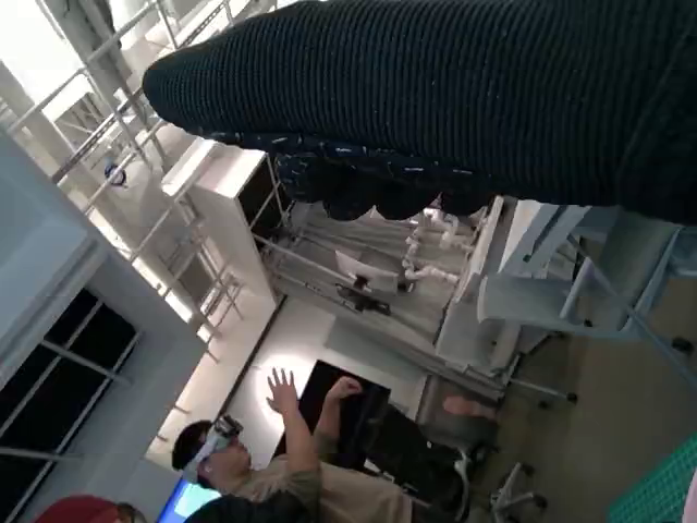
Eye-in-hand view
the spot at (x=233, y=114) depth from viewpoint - 0.09 metres
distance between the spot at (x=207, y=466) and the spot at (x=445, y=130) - 1.43 metres
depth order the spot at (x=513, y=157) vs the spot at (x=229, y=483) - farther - the spot at (x=229, y=483)
